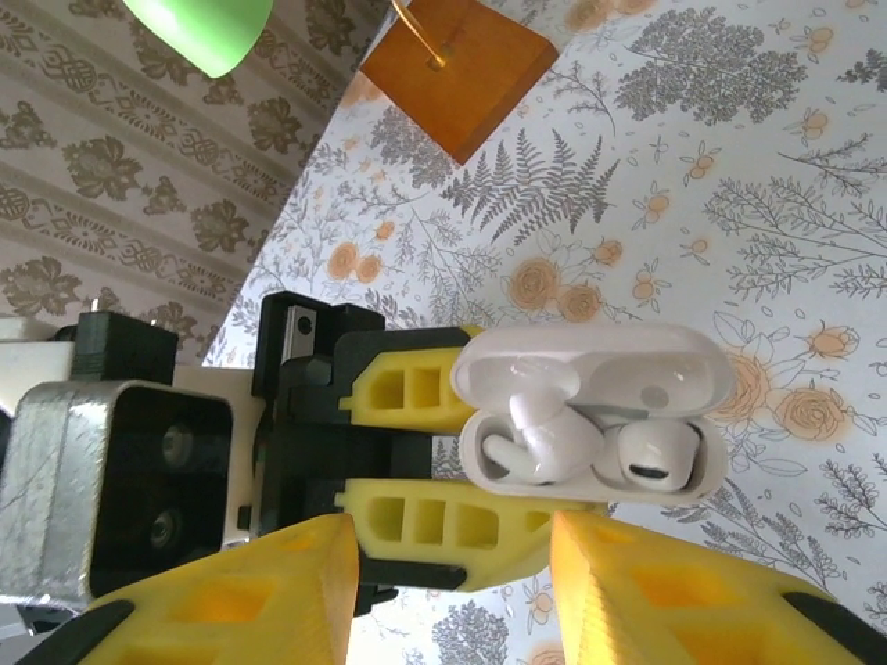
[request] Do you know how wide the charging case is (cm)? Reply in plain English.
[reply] The charging case has a width of 5.2 centimeters.
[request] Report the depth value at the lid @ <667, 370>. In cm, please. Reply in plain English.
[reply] Along the camera's viewing axis, the lid @ <667, 370> is 11.4 centimeters out.
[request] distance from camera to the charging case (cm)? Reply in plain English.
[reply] The charging case lies at roughly 11.6 centimeters from the camera.
